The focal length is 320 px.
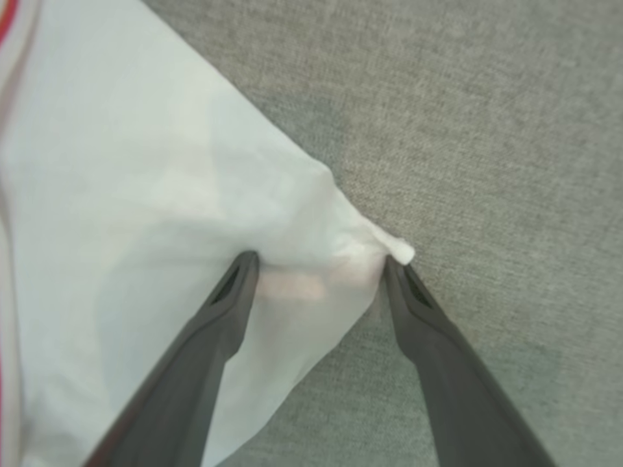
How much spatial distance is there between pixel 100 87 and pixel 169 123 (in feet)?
0.086

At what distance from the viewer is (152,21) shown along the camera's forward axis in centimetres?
10.5

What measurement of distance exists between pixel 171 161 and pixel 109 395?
93 millimetres

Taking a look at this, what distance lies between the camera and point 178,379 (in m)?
0.064

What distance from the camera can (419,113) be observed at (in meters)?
0.111

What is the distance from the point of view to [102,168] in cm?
10.9

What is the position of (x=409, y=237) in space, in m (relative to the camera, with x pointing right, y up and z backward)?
(0.037, -0.002, -0.120)

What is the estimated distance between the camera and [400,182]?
11.6 centimetres

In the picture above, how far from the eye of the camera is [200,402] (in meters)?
0.066

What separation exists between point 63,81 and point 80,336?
3.65 inches

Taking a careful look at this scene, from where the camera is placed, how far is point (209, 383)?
71mm

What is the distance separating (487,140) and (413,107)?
2.9cm

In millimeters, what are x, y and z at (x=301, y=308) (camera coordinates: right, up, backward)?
(-4, -28, -120)

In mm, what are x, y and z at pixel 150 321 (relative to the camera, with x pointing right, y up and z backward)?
(-61, -33, -119)

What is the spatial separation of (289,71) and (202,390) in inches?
3.93

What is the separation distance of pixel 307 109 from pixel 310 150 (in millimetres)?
14

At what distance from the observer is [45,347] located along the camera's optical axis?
11.8cm

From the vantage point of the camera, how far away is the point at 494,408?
0.058 m
